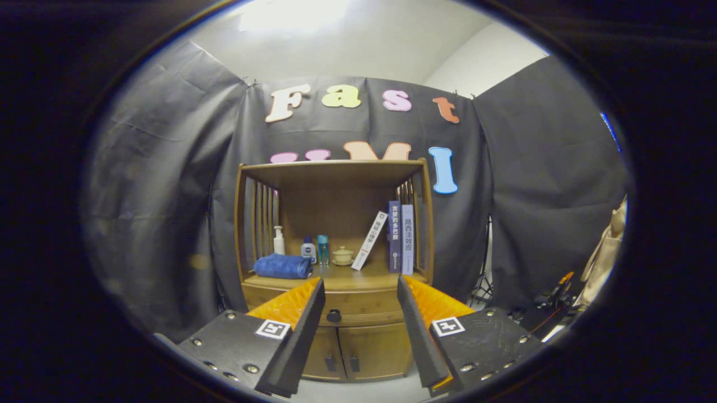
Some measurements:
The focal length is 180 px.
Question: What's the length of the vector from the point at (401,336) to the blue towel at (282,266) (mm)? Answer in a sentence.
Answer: The vector from the point at (401,336) to the blue towel at (282,266) has a length of 432 millimetres.

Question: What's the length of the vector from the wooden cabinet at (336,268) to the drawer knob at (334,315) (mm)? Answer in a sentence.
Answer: The vector from the wooden cabinet at (336,268) to the drawer knob at (334,315) has a length of 280 millimetres.

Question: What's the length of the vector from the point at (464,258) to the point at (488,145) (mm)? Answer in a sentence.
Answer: The vector from the point at (464,258) to the point at (488,145) has a length of 941 millimetres.

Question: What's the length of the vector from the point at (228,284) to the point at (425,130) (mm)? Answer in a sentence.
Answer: The vector from the point at (228,284) to the point at (425,130) has a length of 1521 millimetres.

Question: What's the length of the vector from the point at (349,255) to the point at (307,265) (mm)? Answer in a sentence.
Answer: The vector from the point at (349,255) to the point at (307,265) has a length of 192 millimetres.

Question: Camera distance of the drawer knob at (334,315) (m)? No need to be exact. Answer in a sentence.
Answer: Measured from the camera, the drawer knob at (334,315) is 0.38 metres away.

